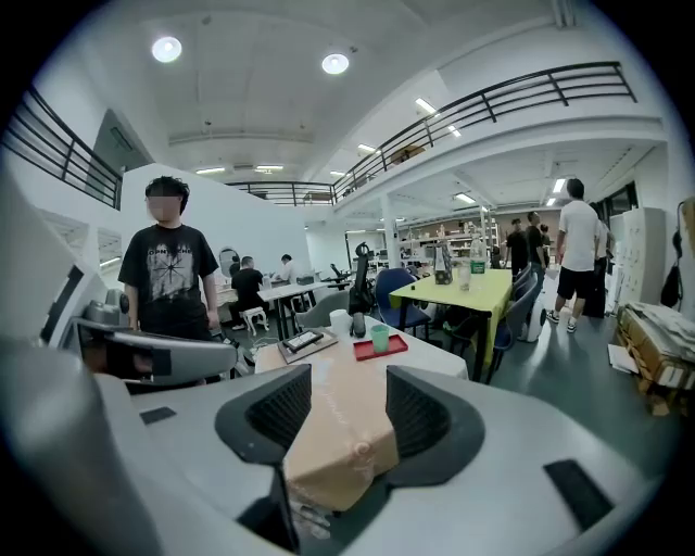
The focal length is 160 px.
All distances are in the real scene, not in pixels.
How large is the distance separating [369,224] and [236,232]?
14.744 ft

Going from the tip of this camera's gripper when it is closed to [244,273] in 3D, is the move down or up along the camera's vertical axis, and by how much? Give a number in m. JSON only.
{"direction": "up", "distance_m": 0.224}

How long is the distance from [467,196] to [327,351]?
199.04 inches

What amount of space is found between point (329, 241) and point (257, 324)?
162.88 inches

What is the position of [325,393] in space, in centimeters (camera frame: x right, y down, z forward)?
(-6.5, 30.7, 40.9)

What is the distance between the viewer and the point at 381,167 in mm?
3705

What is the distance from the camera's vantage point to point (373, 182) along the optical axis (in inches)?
144.08

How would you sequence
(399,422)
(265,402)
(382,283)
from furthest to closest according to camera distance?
(382,283) → (399,422) → (265,402)

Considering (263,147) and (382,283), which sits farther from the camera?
(263,147)

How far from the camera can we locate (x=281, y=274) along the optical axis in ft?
8.319

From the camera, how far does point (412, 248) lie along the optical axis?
3.721 m

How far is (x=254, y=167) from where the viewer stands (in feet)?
14.291

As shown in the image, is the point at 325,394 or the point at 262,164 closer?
the point at 325,394

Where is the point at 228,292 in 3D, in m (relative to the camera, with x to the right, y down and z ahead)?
(-2.041, 0.143, 2.436)

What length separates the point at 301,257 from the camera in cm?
335.9

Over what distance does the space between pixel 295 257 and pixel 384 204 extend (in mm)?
2423

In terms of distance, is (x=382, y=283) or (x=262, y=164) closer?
(x=382, y=283)

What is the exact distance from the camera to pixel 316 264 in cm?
567.3

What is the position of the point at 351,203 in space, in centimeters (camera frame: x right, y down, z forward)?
(9.1, -243.0, 463.4)

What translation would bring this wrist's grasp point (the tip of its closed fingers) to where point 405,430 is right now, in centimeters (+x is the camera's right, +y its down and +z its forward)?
(4.4, 4.2, -2.5)

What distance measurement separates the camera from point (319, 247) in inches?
225.52

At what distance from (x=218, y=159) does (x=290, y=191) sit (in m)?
2.775

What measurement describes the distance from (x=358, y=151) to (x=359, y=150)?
47mm

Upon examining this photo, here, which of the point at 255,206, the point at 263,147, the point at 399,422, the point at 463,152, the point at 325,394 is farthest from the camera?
the point at 263,147

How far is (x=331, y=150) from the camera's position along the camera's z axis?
4.039 m

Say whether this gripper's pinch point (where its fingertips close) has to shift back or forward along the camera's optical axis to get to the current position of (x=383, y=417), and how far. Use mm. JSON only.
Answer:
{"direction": "forward", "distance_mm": 200}

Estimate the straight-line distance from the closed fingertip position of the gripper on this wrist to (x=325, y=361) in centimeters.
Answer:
52.1
